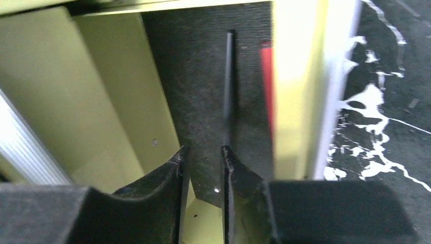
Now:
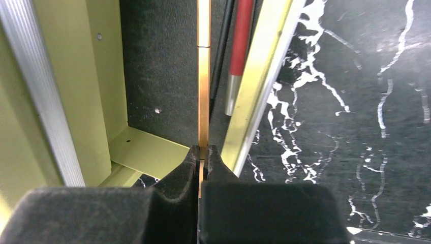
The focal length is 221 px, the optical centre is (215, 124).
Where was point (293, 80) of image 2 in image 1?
[359, 168]
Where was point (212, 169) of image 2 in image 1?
on the gripper
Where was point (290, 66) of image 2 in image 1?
[352, 154]
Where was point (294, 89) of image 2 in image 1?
[363, 178]
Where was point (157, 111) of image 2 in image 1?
[216, 190]
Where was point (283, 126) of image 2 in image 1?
hidden
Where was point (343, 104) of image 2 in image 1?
out of view
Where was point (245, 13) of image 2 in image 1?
hidden
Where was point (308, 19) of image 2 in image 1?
[364, 107]
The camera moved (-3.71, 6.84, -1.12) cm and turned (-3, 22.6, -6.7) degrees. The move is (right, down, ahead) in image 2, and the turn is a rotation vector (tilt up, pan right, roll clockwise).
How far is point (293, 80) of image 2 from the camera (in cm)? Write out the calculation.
Same point in image 1: (359, 168)
Lens distortion: small
Without the rotation = (359, 168) rotated by (3, -22.6, 6.7) degrees = (251, 160)
Shift in y = 160 - 80 = 80 px
Pixels from centre = 160 - 124 = 36 px
Depth = (focal length * move down - pixels from centre * move ahead) / shift = (221 * 6.84 - 36 * (-1.12)) / 80 = (1511.64 - (-40.32)) / 80 = 1551.96 / 80 = 19.4 cm
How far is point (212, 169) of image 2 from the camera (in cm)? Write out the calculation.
Same point in image 1: it moves with the camera, so can't triangulate
Estimated depth ~ 9.7 cm
